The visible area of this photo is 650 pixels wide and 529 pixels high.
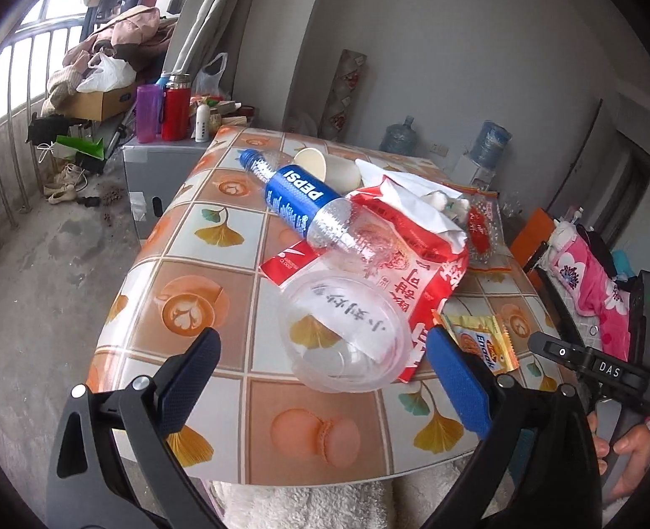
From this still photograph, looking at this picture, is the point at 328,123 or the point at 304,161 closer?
the point at 304,161

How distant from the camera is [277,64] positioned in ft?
2.987

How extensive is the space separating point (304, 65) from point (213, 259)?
65.55 inches

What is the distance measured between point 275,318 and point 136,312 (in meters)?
0.120

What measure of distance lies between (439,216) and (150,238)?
0.992 ft

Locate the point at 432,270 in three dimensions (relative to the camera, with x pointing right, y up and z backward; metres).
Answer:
(0.122, -0.007, -0.274)

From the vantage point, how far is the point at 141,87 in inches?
16.26

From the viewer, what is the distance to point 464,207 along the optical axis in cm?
26.5

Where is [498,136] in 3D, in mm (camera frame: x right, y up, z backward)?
(1366, 990, -1489)

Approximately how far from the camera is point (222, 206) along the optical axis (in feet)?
0.952

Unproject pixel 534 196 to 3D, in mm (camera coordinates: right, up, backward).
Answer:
(2299, 730, -2048)

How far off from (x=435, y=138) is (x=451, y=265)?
6.370ft

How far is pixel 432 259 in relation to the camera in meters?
0.257

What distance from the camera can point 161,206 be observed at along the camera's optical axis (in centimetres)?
65.7

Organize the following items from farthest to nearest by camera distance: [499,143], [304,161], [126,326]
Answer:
[499,143] → [304,161] → [126,326]

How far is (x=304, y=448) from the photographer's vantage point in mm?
138

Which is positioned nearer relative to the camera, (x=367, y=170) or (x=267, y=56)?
(x=367, y=170)

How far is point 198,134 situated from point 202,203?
43.8 centimetres

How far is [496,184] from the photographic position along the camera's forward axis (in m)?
1.986

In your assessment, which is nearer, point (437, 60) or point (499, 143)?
point (437, 60)

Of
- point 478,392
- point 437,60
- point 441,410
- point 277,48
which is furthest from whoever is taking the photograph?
point 437,60

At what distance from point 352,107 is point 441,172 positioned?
1.198 m

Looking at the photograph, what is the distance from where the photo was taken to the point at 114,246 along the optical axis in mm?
730
